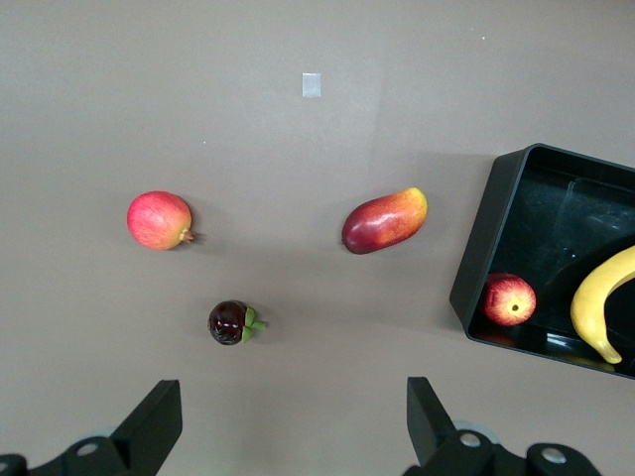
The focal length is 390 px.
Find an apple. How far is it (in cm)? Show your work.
Pixel: (508, 297)
Opposite edges: (500, 325), (516, 276)
Size in the image = sqrt((516 - 500)**2 + (325 - 276)**2) = 52 px
True size ~ 6.8 cm
Depth = focal length * true size / size in the image = 390 * 6.8 / 52 = 51.0 cm
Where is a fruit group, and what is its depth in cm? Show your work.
Pixel: (387, 220)
Opposite edges: (341, 236), (427, 207)
Size in the image = sqrt((427 - 341)**2 + (236 - 207)**2) = 91 px
True size ~ 11.5 cm
Depth = focal length * true size / size in the image = 390 * 11.5 / 91 = 49.3 cm
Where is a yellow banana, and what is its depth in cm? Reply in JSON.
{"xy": [616, 270], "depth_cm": 51.4}
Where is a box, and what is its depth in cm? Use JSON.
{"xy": [557, 213], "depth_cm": 53.2}
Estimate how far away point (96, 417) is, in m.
0.611
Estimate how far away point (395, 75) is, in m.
0.499
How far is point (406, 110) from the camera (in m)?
0.507
